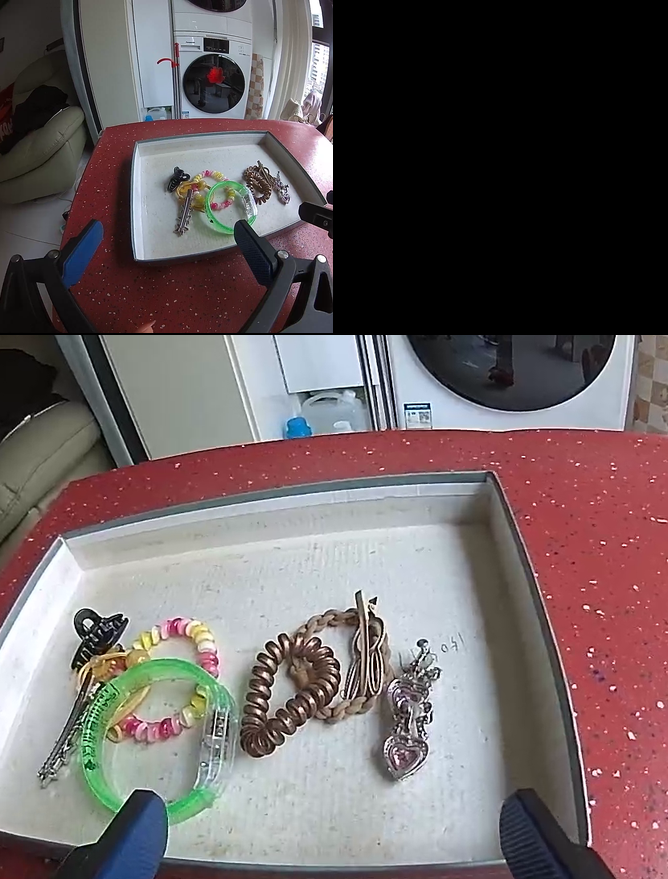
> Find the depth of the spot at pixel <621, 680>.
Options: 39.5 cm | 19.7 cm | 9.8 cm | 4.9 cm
19.7 cm
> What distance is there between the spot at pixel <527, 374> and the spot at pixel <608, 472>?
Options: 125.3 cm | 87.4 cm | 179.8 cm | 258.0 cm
87.4 cm
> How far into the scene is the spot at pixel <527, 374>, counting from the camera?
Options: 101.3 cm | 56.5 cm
101.3 cm
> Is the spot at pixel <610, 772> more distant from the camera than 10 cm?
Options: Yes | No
Yes
